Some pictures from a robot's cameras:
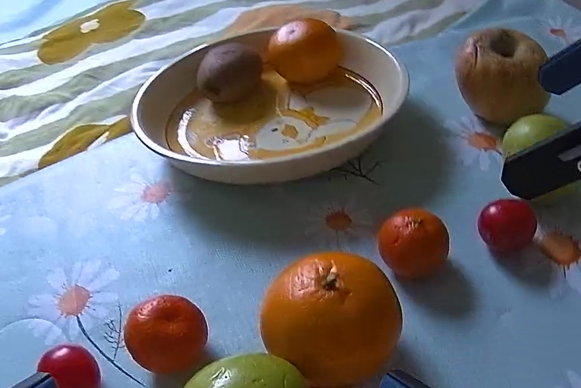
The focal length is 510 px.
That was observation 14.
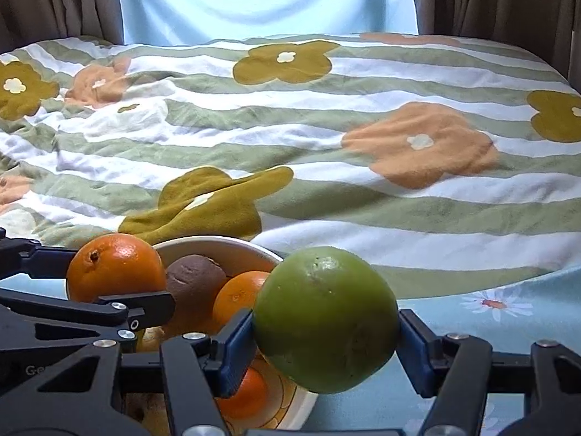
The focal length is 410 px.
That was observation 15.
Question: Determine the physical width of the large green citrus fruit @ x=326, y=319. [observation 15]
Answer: About 4.5 cm

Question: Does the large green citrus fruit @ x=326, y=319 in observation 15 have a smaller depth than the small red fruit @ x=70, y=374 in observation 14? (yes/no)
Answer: Yes

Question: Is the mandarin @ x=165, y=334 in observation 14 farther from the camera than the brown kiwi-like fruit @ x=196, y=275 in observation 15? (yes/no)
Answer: No

